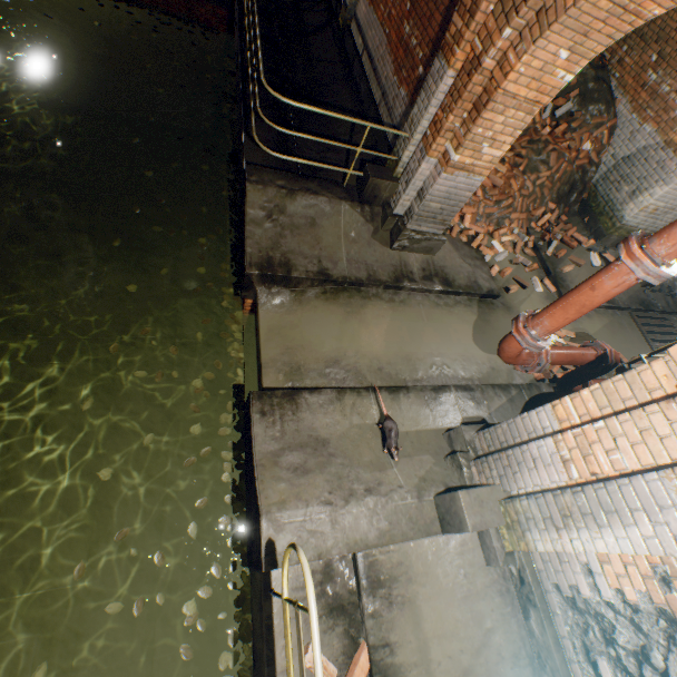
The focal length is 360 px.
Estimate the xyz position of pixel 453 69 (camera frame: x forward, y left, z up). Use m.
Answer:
(4.20, -1.38, 3.21)

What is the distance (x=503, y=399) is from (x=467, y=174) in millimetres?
3164

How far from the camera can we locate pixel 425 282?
575 cm

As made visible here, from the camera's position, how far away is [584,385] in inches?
203

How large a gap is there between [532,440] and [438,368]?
193 centimetres

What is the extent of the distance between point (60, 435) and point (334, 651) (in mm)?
7368

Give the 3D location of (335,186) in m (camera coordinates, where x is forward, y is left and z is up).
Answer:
(5.60, 0.04, 2.40)

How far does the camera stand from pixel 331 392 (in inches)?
167

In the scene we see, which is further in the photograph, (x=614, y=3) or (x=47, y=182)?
(x=47, y=182)

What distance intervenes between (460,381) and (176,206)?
33.0 ft

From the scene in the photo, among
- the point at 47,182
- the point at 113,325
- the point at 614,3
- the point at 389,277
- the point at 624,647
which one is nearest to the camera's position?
the point at 624,647

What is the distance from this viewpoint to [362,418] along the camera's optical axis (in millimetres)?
4199

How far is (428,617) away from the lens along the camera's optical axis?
3228 mm

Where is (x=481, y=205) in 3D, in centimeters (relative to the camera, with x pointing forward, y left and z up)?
(713, -290, 269)

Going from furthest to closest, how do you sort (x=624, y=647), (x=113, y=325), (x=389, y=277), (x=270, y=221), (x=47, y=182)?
(x=47, y=182) → (x=113, y=325) → (x=389, y=277) → (x=270, y=221) → (x=624, y=647)

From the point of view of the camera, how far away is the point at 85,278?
934 cm

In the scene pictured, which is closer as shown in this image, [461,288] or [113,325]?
[461,288]

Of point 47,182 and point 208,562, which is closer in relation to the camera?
point 208,562

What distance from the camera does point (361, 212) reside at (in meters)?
5.60

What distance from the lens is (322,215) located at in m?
5.37

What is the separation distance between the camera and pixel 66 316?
8650 mm

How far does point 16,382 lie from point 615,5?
11.1 meters

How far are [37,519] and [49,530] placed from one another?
0.33 meters
